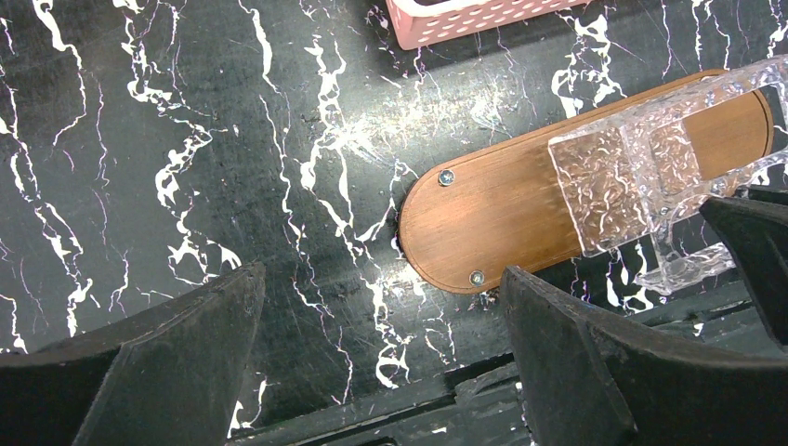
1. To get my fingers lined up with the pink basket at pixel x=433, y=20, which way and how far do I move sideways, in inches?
right: 1.3 in
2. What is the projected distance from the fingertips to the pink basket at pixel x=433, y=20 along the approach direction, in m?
0.180 m
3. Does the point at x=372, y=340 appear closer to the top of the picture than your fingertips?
no
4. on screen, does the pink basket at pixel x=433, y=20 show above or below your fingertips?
above
